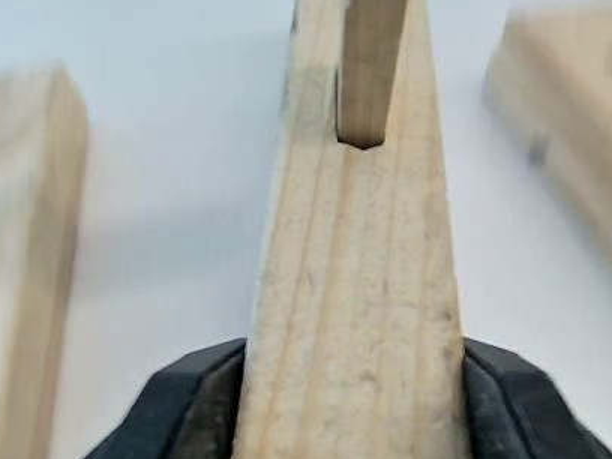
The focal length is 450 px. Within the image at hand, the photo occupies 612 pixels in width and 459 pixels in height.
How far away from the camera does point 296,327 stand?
0.083m

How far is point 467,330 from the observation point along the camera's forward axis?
4.44 inches

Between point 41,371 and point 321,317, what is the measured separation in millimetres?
72

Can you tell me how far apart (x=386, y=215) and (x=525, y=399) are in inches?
1.88

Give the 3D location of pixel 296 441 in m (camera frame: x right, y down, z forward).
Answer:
(-0.002, 0.035, 0.070)

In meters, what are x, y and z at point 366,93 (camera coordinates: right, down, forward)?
(0.013, -0.027, 0.099)

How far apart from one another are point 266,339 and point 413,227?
38 mm

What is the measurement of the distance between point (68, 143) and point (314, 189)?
0.303 feet

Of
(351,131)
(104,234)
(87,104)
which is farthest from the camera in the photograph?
(87,104)

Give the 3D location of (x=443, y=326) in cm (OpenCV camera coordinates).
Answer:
(2.6, 1.8, 8.2)

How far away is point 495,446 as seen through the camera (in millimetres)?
61

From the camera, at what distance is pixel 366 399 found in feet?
0.240

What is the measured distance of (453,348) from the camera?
0.258ft

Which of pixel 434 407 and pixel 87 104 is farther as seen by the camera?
pixel 87 104

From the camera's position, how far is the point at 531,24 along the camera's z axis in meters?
0.160

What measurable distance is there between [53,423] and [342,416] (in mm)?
75

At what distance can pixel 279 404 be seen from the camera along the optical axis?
0.244ft

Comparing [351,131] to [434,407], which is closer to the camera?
[434,407]

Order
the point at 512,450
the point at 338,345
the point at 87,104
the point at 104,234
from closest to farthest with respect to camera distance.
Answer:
the point at 512,450 < the point at 338,345 < the point at 104,234 < the point at 87,104

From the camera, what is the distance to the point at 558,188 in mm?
142

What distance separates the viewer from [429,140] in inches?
4.25

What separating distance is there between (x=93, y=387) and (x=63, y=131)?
0.085 m
